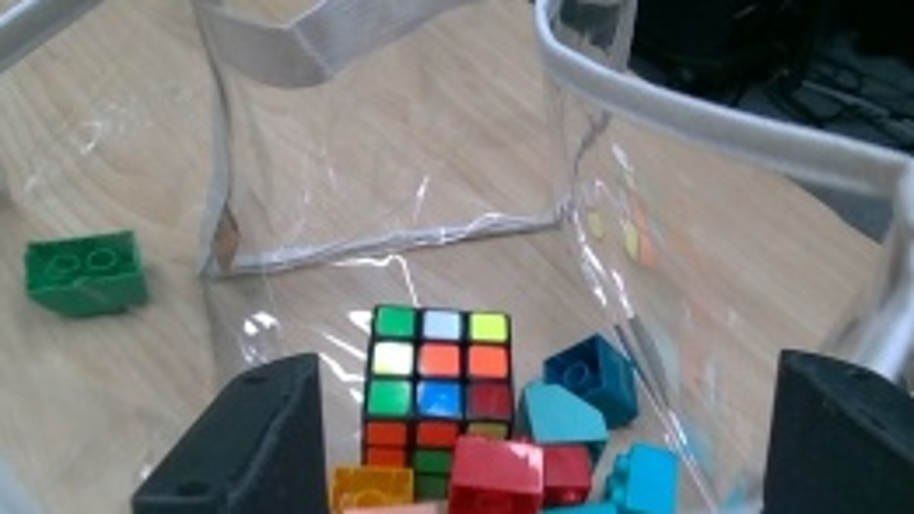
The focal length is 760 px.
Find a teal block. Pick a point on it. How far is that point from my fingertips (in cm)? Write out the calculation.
Where the fingertips would meet: at (542, 394), depth ≈ 11.2 cm
Teal block: at (646, 466), depth ≈ 30.7 cm
Forward = object depth - fingertip depth = 30.7 - 11.2 = 19.5 cm
Right of the fingertips ≈ 5.7 cm
Down from the fingertips ≈ 4.1 cm
Distance = sqrt(forward^2 + right^2 + down^2) = sqrt(19.5^2 + 5.7^2 + 4.1^2) = 20.7 cm
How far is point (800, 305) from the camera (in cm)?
42.6
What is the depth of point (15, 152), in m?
0.42
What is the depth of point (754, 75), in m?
1.81
